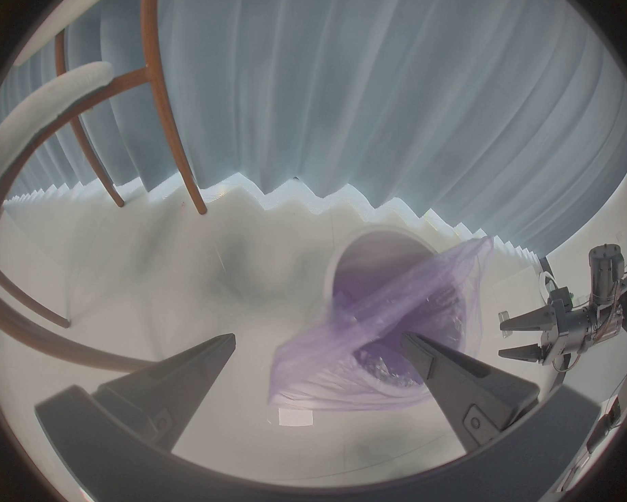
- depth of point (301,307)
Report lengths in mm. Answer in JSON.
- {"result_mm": 411}
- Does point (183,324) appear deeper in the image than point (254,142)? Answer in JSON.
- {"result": false}
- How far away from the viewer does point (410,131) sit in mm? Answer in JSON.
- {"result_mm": 372}
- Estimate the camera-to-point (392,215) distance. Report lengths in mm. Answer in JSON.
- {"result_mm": 659}
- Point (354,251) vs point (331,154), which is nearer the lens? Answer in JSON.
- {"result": "point (354,251)"}
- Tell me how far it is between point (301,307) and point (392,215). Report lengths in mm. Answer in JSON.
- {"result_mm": 506}
